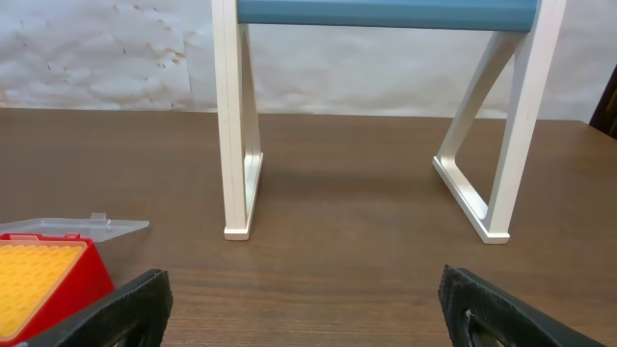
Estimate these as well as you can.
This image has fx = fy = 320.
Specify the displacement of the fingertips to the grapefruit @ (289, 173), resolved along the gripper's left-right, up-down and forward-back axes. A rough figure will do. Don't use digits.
Not found

